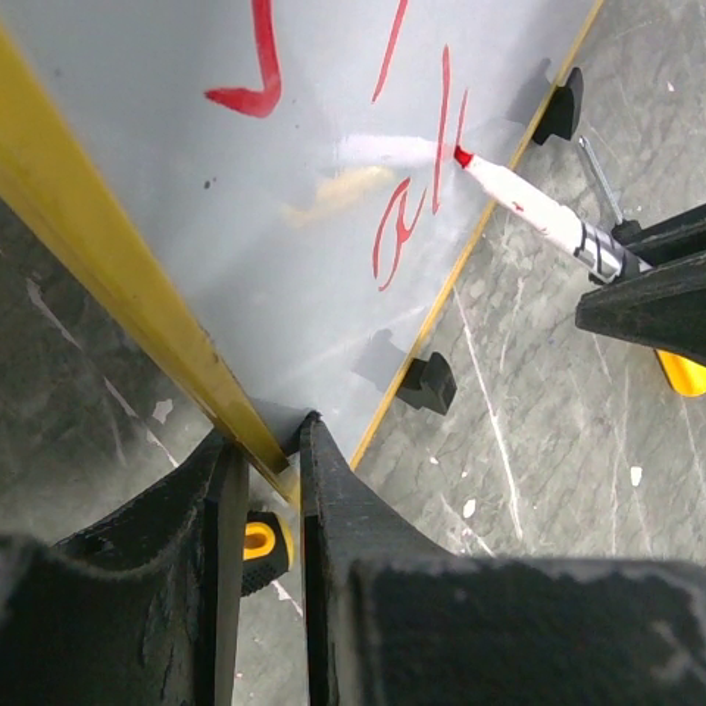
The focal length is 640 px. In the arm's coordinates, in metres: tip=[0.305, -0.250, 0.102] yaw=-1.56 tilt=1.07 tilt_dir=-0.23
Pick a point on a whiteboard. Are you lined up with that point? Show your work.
Whiteboard: pixel (262, 113)
Going straight down, the gripper lands at: (186, 433)
Error right in the image ≈ -0.030 m (measured parallel to the ground, though from here the point appears right of the landing spot)
Error up in the image ≈ 0.037 m
Image right, in the arm's axes = (cos(yaw), sin(yaw)) = (cos(-1.56), sin(-1.56)) = (0.011, -1.000)
Image up, in the arm's axes = (-sin(yaw), cos(yaw)) = (1.000, 0.011)
Move = error right × image right + error up × image up = -0.030 × (0.011, -1.000) + 0.037 × (1.000, 0.011) = (0.037, 0.030) m
New position = tip + move = (0.305, -0.250) + (0.037, 0.030) = (0.342, -0.220) m
Length of the move = √(0.037² + 0.030²) = 0.048 m
Lined up (within 0.02 m)? 0.048 ≥ 0.02, so no
